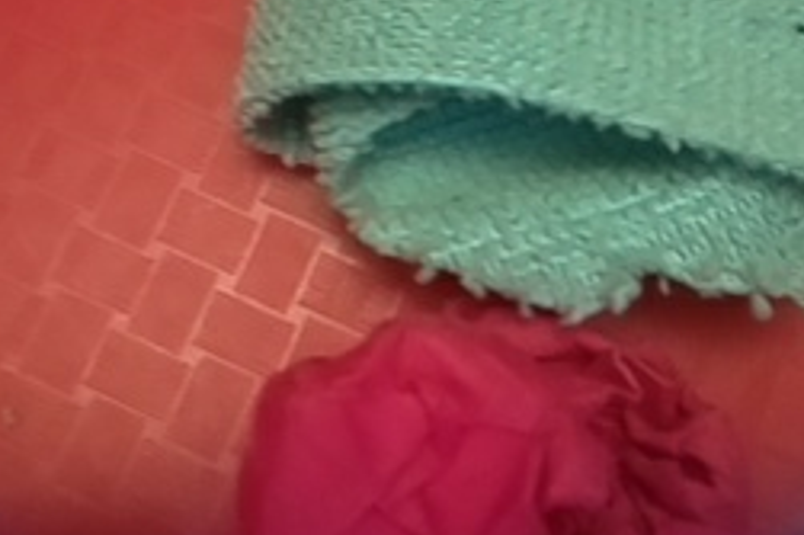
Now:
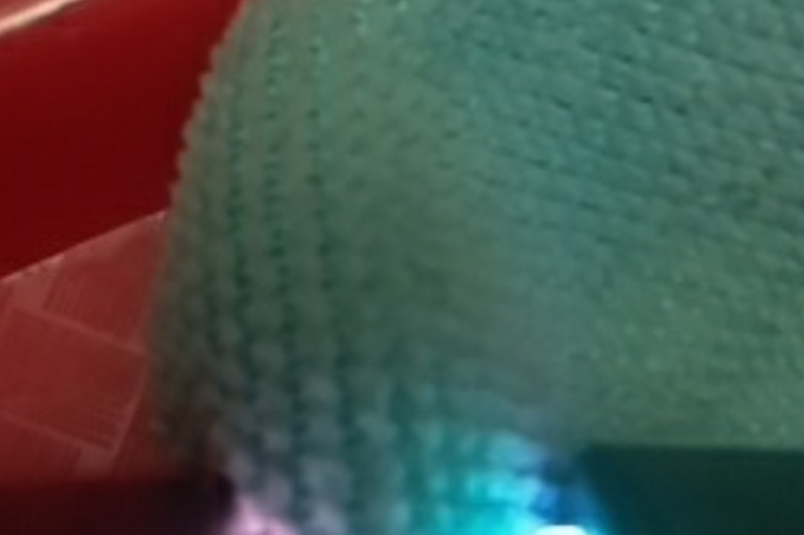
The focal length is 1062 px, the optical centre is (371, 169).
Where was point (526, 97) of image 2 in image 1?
out of view
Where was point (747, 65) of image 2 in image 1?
out of view
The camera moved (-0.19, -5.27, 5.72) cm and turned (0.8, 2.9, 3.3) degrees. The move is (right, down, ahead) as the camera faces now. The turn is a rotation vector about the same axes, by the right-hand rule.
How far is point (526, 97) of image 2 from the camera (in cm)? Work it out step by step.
In image 1: out of view, so can't triangulate
Estimated depth ≈ 6.3 cm
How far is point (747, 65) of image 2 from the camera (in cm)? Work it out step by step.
In image 1: out of view, so can't triangulate
Estimated depth ≈ 6.3 cm
